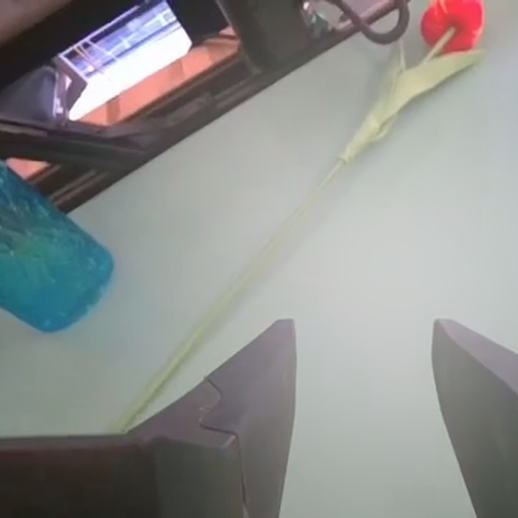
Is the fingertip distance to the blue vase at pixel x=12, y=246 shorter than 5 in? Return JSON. {"value": false}
